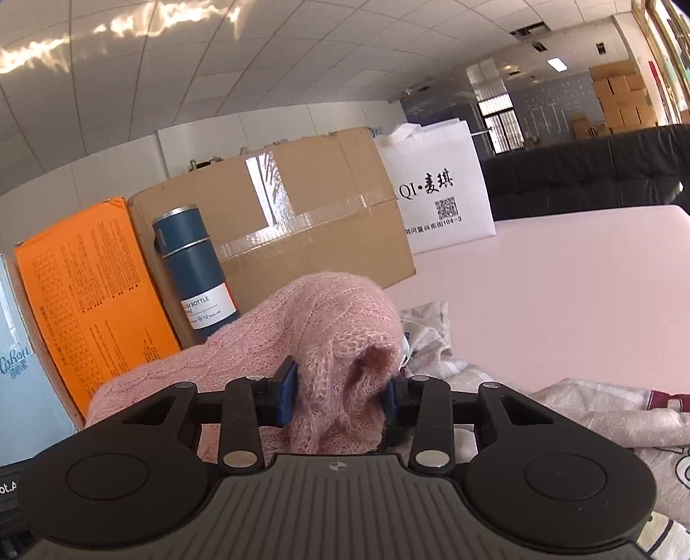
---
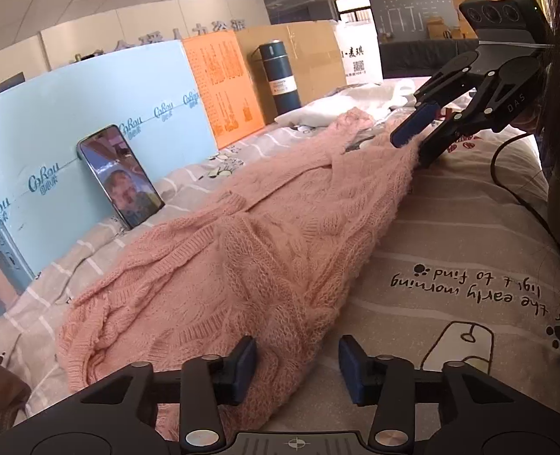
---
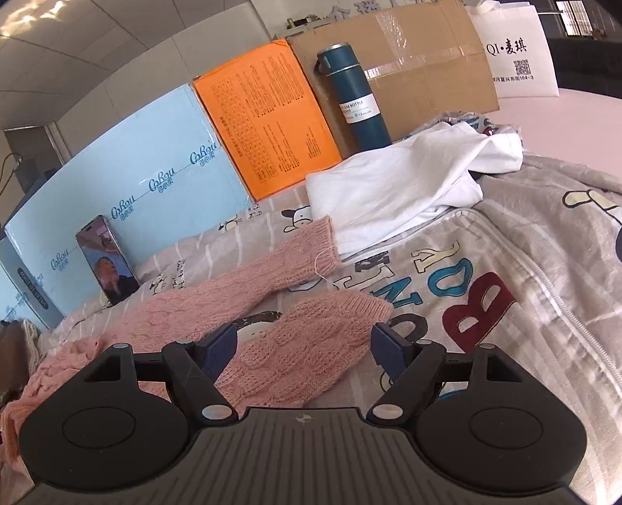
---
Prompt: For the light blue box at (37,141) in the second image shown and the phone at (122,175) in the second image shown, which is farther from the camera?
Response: The phone.

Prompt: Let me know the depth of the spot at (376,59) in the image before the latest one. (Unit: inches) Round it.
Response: 44 inches.

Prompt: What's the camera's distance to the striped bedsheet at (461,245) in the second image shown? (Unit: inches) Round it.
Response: 8 inches.

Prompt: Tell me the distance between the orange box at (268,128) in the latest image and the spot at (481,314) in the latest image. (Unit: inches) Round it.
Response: 20 inches.

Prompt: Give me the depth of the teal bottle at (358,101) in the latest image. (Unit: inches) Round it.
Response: 17 inches.

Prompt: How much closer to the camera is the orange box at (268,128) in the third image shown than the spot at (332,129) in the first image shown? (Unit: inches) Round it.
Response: 172 inches.

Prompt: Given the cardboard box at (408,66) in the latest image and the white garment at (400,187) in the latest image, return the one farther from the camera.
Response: The cardboard box.

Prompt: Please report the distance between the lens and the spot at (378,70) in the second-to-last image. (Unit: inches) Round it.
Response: 45 inches.

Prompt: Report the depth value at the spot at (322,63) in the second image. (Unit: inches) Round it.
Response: 38 inches.

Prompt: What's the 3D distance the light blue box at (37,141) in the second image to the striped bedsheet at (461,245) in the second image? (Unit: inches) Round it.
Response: 19 inches.

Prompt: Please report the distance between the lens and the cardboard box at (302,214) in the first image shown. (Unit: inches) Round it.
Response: 20 inches.

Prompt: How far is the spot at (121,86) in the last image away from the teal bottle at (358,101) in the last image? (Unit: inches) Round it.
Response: 168 inches.

